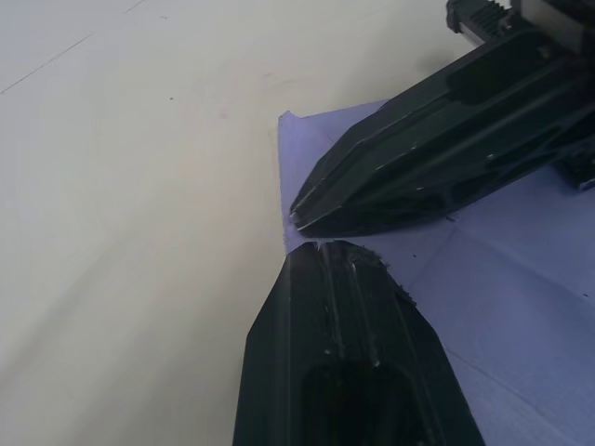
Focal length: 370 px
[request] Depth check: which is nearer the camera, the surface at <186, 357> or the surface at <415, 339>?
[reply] The surface at <415, 339>
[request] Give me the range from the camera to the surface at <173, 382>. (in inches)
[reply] Around 3.6 in
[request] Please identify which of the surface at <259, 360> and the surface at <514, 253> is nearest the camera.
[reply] The surface at <259, 360>
